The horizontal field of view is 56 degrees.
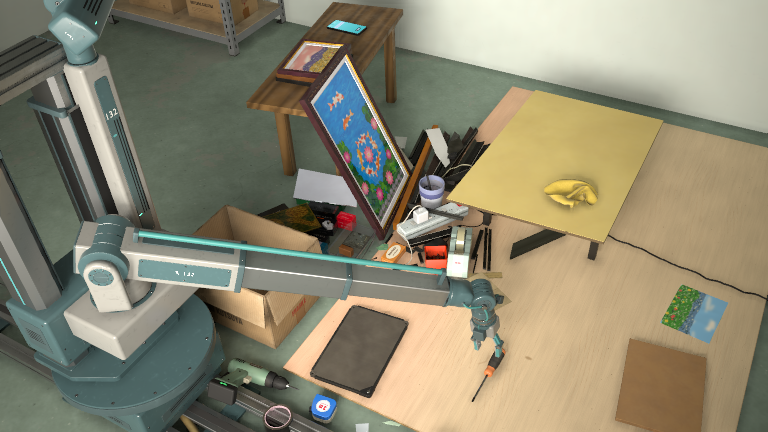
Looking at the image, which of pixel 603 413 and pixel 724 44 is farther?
pixel 724 44

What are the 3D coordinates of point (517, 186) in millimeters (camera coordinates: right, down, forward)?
(449, -99, 2425)

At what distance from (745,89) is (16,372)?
9.469 feet

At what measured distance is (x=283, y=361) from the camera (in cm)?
220.3

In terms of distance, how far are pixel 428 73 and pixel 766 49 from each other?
1448 mm

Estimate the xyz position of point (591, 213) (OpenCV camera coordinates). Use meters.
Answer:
(0.663, -0.008, 2.306)

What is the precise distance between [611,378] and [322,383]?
0.84 meters

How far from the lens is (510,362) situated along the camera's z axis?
7.079 feet

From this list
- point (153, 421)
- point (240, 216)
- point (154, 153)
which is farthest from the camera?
point (154, 153)

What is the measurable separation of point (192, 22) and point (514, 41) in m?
1.69

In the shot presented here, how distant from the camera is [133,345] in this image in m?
1.75

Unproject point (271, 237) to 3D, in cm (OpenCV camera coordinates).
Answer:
(-37.2, 7.1, 238.4)

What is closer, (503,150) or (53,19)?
(53,19)

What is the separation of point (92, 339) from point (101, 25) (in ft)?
2.49

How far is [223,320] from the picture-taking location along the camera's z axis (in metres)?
2.30

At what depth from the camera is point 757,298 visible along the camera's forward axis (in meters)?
2.31

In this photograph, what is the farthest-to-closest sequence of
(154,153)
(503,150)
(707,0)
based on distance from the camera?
1. (154,153)
2. (707,0)
3. (503,150)

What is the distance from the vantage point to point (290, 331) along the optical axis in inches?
90.07

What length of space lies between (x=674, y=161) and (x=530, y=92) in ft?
2.43

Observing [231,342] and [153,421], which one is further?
[231,342]

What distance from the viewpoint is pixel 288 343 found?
2256 millimetres

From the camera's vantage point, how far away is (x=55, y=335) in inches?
69.04

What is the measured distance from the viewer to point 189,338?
6.480 feet
